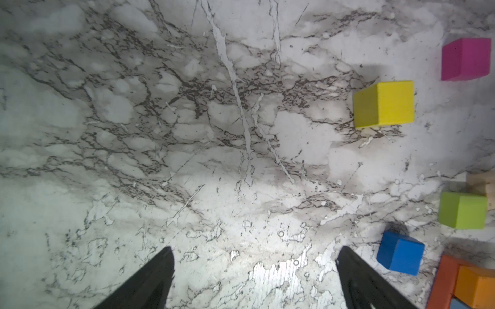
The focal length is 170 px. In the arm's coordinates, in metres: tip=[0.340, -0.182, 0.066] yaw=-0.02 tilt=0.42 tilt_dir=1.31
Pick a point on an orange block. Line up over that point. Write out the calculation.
Orange block: at (444, 285)
Where the gripper would land: (245, 214)
Offset right in the image ≈ 0.196 m
Offset up in the image ≈ -0.071 m
Image right, in the arm's axes = (cos(yaw), sin(yaw)) = (cos(-0.02), sin(-0.02)) = (1.000, -0.020)
Image up, in the arm's axes = (-sin(yaw), cos(yaw)) = (0.020, 1.000)
Move = offset right × image right + offset up × image up = 0.196 × (1.000, -0.020) + (-0.071) × (0.020, 1.000) = (0.195, -0.075) m
Goal = tip + move = (0.340, -0.182) + (0.195, -0.075) = (0.535, -0.257) m
Length of the move = √(0.195² + (-0.075)²) = 0.209 m
Lined up before the move (within 0.02 m)? 0.209 ≥ 0.02, so no
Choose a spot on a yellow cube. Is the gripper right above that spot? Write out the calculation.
Yellow cube: at (384, 102)
Where the gripper would land: (245, 214)
Offset right in the image ≈ 0.104 m
Offset up in the image ≈ 0.089 m
Image right, in the arm's axes = (cos(yaw), sin(yaw)) = (cos(-0.02), sin(-0.02)) = (1.000, -0.020)
Image up, in the arm's axes = (-sin(yaw), cos(yaw)) = (0.020, 1.000)
Move = offset right × image right + offset up × image up = 0.104 × (1.000, -0.020) + 0.089 × (0.020, 1.000) = (0.106, 0.087) m
Goal = tip + move = (0.340, -0.182) + (0.106, 0.087) = (0.446, -0.095) m
Length of the move = √(0.106² + 0.087²) = 0.137 m
Lined up (within 0.02 m)? 0.137 ≥ 0.02, so no
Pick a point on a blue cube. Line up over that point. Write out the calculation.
Blue cube: at (401, 250)
Where the gripper would land: (245, 214)
Offset right in the image ≈ 0.141 m
Offset up in the image ≈ -0.030 m
Image right, in the arm's axes = (cos(yaw), sin(yaw)) = (cos(-0.02), sin(-0.02)) = (1.000, -0.020)
Image up, in the arm's axes = (-sin(yaw), cos(yaw)) = (0.020, 1.000)
Move = offset right × image right + offset up × image up = 0.141 × (1.000, -0.020) + (-0.030) × (0.020, 1.000) = (0.140, -0.033) m
Goal = tip + move = (0.340, -0.182) + (0.140, -0.033) = (0.480, -0.215) m
Length of the move = √(0.140² + (-0.033)²) = 0.144 m
Lined up before the move (within 0.02 m)? 0.144 ≥ 0.02, so no
